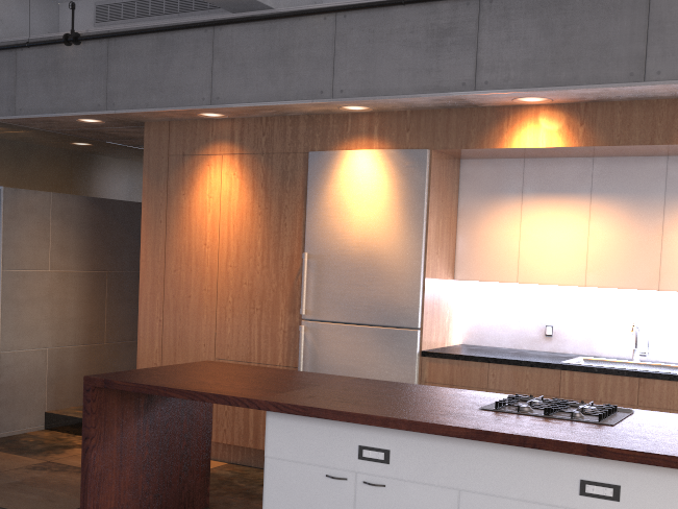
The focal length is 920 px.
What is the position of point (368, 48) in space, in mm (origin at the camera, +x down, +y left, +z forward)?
(-1342, -187, 6162)

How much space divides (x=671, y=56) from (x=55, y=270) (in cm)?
550

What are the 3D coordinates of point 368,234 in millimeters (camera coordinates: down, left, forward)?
(-141, -205, 6593)

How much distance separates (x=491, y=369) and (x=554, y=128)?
5.34 ft

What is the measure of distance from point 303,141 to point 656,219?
2.56m

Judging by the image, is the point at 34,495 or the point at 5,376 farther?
the point at 5,376

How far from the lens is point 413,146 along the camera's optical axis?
6.52 meters

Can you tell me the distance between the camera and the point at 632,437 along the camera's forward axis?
3.89 m

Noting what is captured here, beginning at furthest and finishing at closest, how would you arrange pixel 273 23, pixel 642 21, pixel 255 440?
pixel 255 440
pixel 273 23
pixel 642 21

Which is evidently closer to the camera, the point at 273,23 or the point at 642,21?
the point at 642,21

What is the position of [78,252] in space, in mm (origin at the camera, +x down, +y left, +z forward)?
(-14, 2430, 8560)

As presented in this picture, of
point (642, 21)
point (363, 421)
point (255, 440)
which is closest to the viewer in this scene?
point (363, 421)

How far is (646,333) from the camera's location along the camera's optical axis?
21.3ft

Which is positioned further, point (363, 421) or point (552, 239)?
point (552, 239)

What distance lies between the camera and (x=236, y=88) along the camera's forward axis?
21.8 feet

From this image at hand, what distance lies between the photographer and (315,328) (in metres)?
6.80

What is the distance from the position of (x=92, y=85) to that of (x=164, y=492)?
3.40m

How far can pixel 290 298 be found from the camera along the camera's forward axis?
6.97m

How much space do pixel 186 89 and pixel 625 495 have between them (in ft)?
14.6

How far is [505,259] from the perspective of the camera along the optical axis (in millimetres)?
6752

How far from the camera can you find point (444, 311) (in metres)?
6.79

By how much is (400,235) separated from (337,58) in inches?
49.8

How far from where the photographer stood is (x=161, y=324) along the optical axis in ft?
24.7
